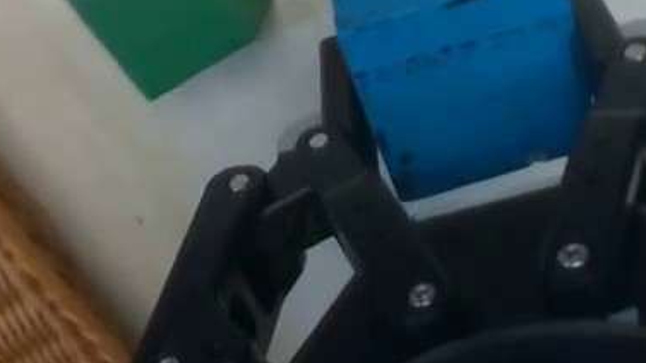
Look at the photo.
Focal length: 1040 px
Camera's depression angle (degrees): 60
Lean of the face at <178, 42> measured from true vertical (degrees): 89
